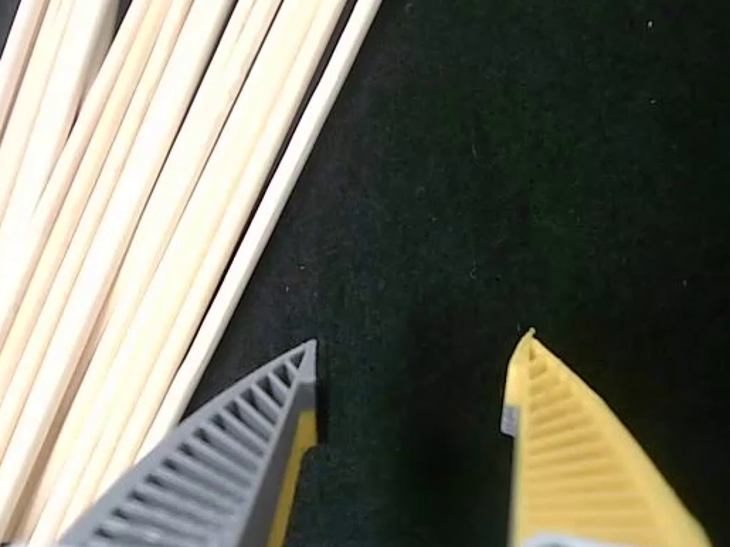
Going straight from the point at x=685, y=282 to the chopsticks at pixel x=129, y=211 covers 5 in.
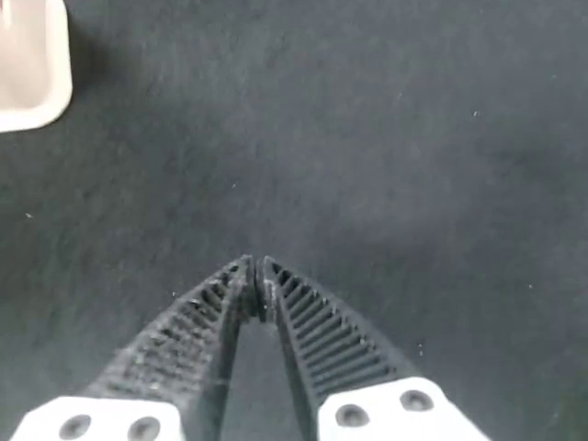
Going straight from the basket at pixel x=28, y=74 to the point at x=269, y=65 covers 4 in.
